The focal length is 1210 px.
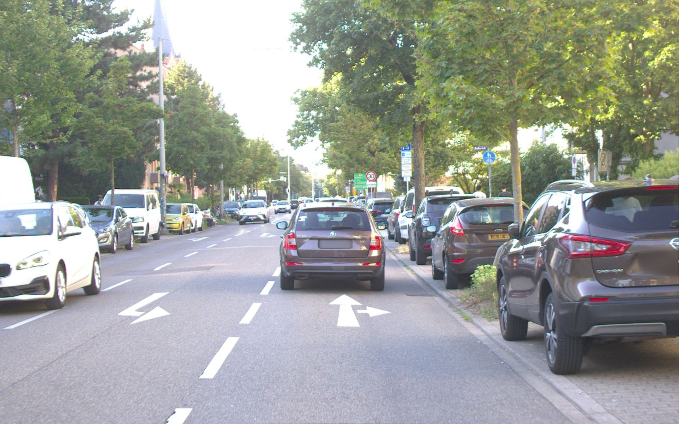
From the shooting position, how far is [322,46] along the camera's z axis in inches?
1313

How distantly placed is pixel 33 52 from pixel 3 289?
42.8 feet

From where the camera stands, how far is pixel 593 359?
9.91 meters

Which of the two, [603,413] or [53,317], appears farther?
[53,317]

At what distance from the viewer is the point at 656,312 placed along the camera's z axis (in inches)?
366

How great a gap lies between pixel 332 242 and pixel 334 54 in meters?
14.9

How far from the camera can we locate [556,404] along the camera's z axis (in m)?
8.87

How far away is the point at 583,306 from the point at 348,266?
9496 millimetres

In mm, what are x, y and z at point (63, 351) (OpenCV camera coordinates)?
(-2667, 1396, 11824)

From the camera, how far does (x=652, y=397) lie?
8979 millimetres

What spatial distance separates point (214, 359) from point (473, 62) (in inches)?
290

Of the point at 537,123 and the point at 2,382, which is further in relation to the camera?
the point at 537,123

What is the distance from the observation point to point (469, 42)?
14.9 m

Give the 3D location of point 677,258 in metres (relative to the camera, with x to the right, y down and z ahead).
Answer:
(2.62, 0.39, 9.35)

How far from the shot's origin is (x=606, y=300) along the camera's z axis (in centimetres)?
936

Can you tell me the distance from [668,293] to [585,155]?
151 feet

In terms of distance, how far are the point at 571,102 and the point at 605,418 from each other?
28.4 feet

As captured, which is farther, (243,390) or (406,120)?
(406,120)

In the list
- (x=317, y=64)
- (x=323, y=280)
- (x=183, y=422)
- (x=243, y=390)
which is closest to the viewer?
(x=183, y=422)

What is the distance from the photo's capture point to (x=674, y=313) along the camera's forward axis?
926 centimetres

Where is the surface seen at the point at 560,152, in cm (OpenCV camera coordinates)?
(1094, -270, 5928)

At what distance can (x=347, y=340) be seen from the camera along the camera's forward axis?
1294cm

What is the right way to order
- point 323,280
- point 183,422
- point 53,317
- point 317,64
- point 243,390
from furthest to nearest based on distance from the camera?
point 317,64 > point 323,280 > point 53,317 > point 243,390 > point 183,422
